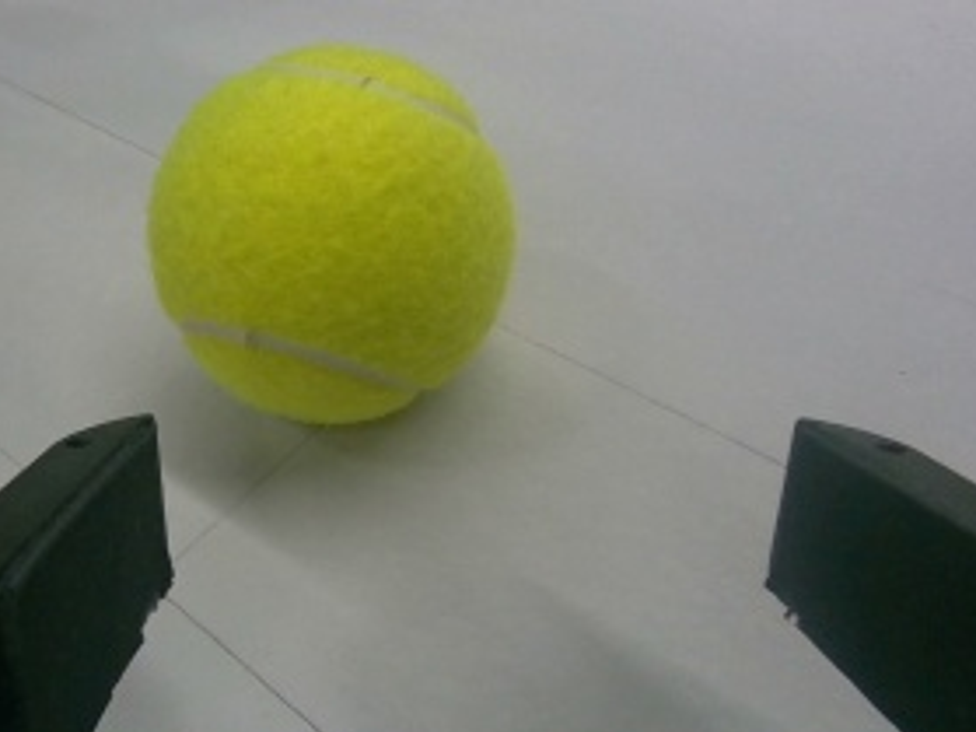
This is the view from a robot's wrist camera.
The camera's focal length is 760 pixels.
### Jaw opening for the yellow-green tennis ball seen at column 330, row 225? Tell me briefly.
About 5.9 centimetres, judging by the image.

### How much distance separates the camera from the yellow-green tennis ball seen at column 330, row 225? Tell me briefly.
Roughly 11.1 centimetres.

